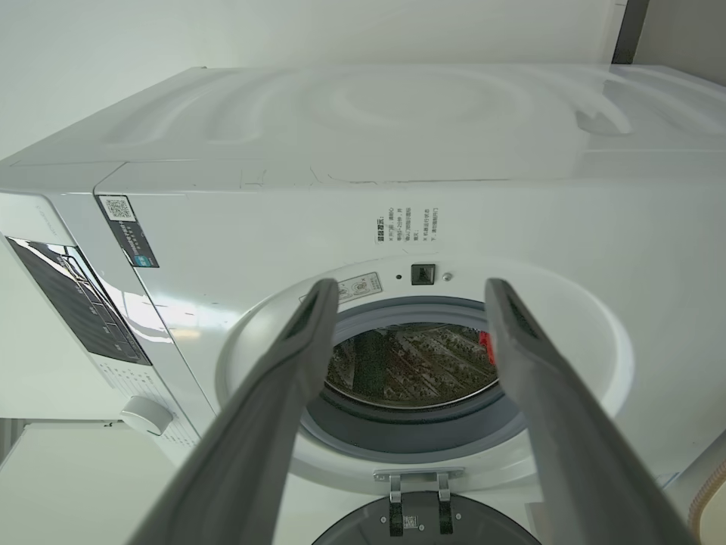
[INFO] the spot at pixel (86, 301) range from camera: 0.366m
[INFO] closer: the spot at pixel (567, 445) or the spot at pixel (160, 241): the spot at pixel (567, 445)
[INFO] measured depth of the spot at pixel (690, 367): 0.382m
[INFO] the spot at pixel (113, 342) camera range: 0.403m
